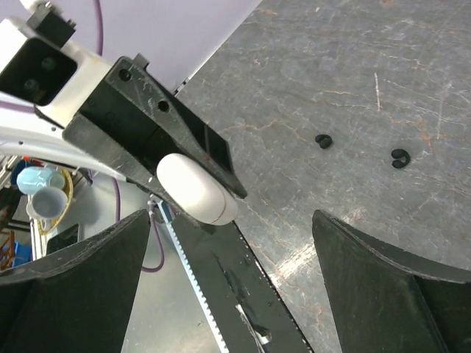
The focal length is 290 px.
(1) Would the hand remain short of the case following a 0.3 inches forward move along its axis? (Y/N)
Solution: Y
